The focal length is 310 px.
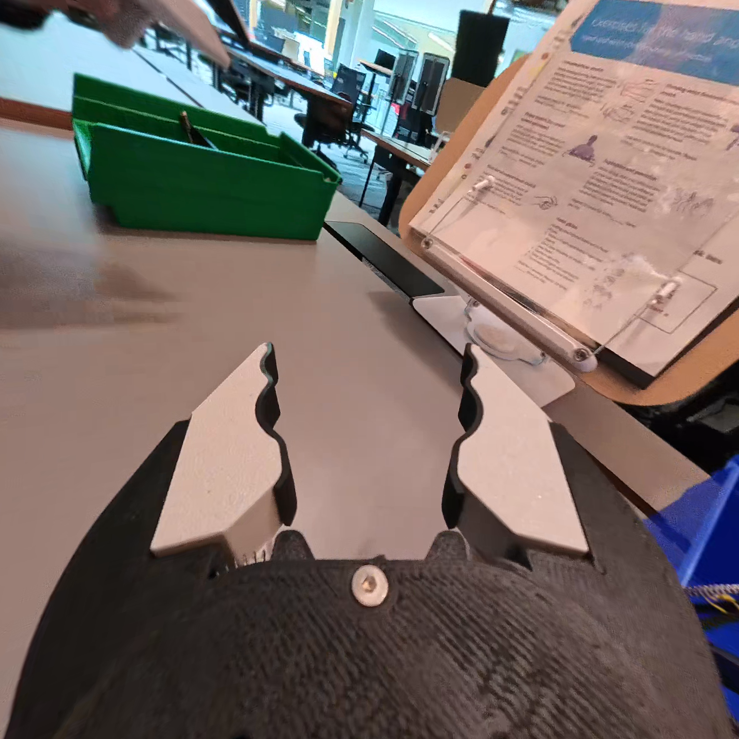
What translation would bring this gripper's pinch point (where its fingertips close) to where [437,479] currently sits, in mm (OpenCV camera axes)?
(56, 105, 103)

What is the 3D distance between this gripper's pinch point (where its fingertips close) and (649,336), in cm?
25.7

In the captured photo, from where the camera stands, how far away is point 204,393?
0.241 metres

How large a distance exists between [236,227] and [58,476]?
36.1 centimetres

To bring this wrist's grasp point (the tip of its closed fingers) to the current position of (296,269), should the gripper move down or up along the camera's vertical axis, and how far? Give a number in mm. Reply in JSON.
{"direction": "up", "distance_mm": 123}

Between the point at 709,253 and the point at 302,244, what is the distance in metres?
0.459

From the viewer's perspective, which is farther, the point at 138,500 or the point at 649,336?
the point at 649,336

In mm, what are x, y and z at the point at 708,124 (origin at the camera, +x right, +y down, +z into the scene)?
(278, -201, 254)

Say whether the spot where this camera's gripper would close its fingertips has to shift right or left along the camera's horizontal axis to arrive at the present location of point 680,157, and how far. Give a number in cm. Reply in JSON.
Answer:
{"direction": "right", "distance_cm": 26.1}

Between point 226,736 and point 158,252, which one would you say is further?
point 158,252

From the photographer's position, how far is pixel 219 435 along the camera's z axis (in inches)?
3.22

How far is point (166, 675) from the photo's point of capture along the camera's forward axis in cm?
4.1

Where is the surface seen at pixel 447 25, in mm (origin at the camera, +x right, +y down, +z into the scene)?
(1223, -5365, 4842)

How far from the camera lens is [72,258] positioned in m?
0.299

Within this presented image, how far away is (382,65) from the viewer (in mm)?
4485

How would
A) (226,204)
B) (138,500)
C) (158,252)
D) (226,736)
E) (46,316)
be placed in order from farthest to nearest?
1. (226,204)
2. (158,252)
3. (46,316)
4. (138,500)
5. (226,736)

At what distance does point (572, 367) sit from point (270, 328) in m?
0.294

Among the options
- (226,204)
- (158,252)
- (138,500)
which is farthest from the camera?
(226,204)

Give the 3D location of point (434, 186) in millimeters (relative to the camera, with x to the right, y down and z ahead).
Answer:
(77, -217, 368)

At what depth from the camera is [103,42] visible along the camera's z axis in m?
1.059

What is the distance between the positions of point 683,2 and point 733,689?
20.61 inches

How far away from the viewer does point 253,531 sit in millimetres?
67

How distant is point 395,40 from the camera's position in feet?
16.230

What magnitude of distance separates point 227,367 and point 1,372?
0.135 metres

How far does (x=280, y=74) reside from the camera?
2649mm

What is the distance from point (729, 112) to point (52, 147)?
2.557 feet

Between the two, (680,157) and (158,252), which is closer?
(680,157)
